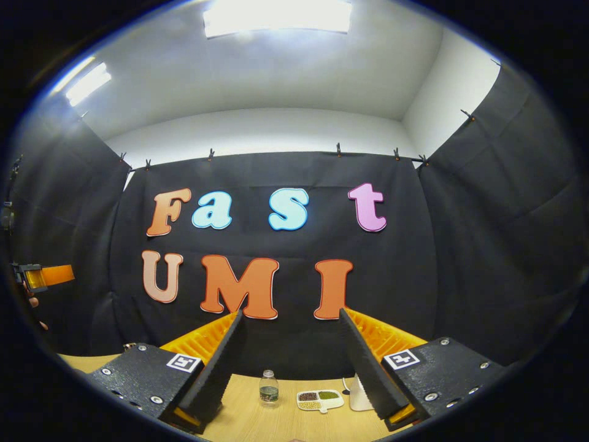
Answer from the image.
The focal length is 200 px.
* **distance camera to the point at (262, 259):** 811 mm
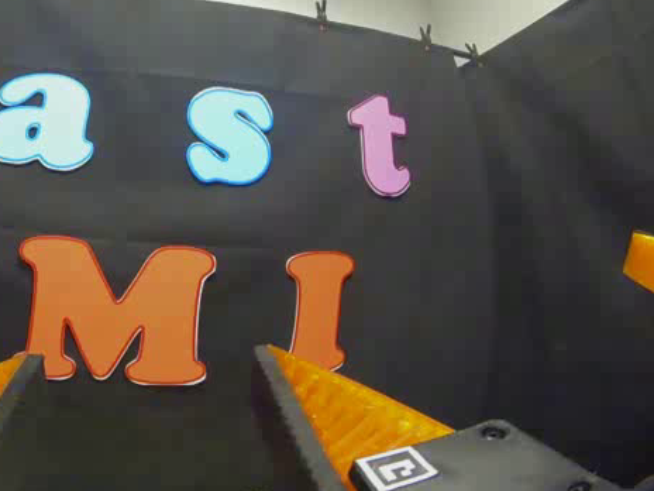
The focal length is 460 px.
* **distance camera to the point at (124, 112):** 755 mm
